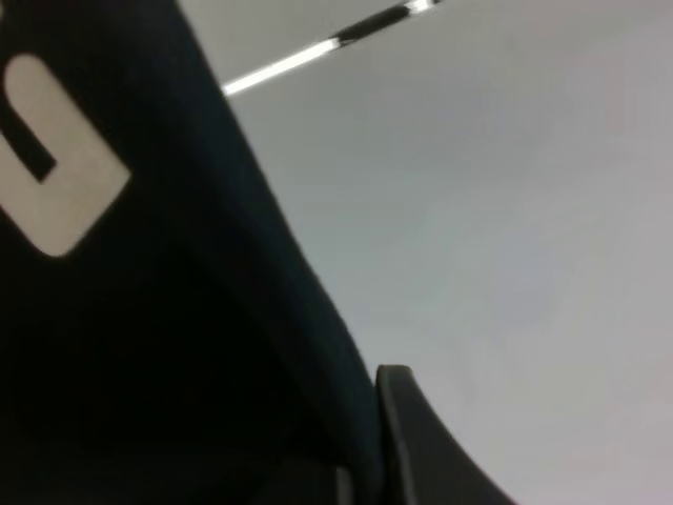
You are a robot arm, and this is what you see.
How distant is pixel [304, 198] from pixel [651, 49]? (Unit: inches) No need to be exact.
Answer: 9 inches or so.
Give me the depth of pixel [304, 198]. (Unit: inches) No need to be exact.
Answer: Somewhere near 17 inches.
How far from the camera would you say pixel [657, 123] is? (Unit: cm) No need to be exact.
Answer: About 34 centimeters from the camera.
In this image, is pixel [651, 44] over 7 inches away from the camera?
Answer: yes
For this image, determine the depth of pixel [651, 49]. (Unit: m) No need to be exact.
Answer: Looks like 0.33 meters.
